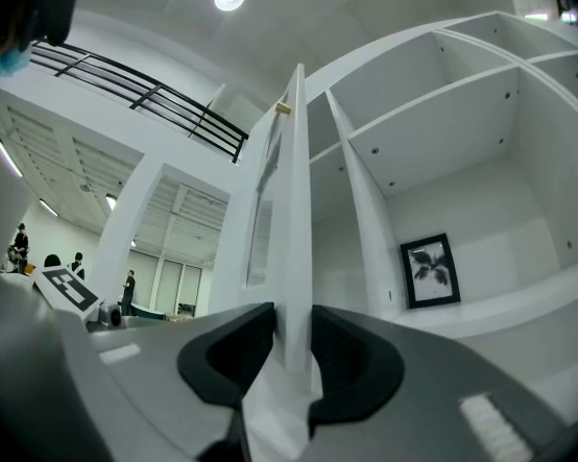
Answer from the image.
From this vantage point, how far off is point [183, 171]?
About 1.32 m
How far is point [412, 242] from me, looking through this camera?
About 0.31 m
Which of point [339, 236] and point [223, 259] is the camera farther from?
Point [223, 259]
